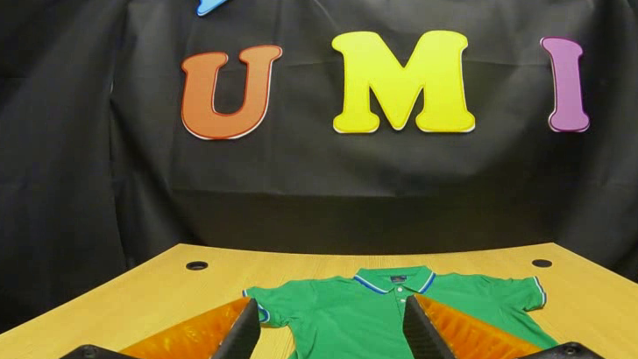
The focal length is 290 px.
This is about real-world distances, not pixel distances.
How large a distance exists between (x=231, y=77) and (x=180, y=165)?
30.0 cm

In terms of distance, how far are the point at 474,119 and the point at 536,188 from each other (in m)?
0.285

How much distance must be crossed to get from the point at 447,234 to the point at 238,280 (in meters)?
0.507

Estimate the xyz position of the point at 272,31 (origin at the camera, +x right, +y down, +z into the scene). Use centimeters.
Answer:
(-13.7, -46.2, 66.7)

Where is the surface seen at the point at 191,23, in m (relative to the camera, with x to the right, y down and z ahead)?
(-0.413, -0.549, 0.688)

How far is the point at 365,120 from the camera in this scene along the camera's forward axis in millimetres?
642

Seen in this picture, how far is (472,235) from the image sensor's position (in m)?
0.634

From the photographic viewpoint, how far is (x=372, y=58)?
63.3 centimetres

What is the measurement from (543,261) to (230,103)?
2.967 ft

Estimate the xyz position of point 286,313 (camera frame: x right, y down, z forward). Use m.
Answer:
(-0.056, 0.242, 0.401)

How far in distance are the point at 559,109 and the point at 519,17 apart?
35.2 cm

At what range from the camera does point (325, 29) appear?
64.9 cm

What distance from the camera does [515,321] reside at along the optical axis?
0.969ft

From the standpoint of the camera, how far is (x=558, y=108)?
52.7cm

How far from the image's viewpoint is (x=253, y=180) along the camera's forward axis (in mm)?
677

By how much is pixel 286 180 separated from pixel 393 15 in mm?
578

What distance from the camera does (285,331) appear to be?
357 mm

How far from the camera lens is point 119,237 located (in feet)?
2.275
